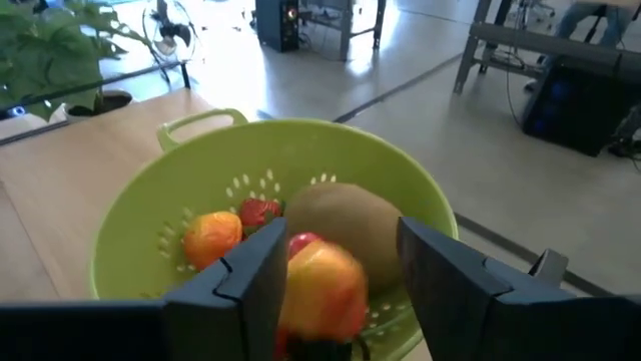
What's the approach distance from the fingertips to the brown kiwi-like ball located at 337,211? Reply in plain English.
Along the gripper's pointing direction, the brown kiwi-like ball located at 337,211 lies ahead of the fingertips by 4.1 cm.
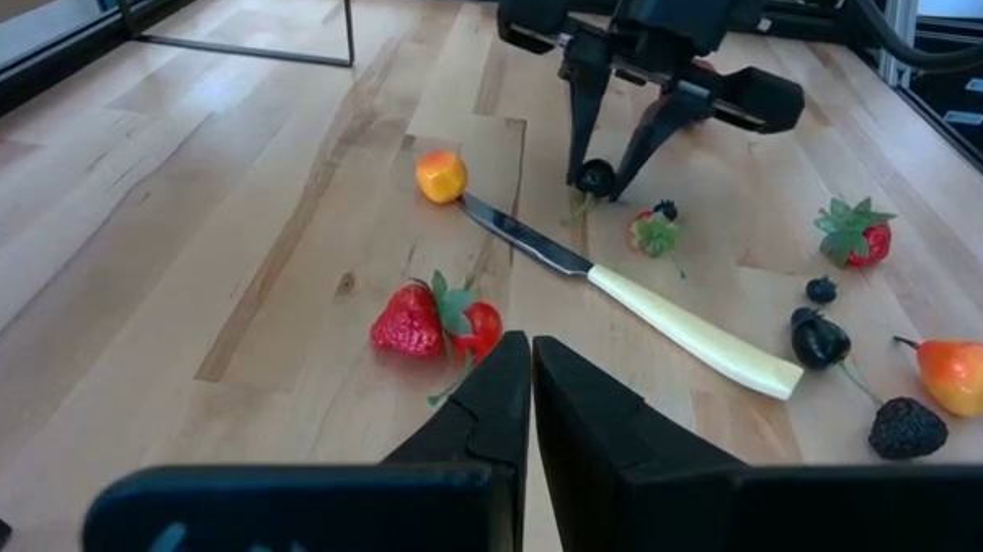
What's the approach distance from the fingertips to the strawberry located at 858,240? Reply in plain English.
Along the gripper's pointing direction, the strawberry located at 858,240 lies ahead of the fingertips by 19.7 cm.
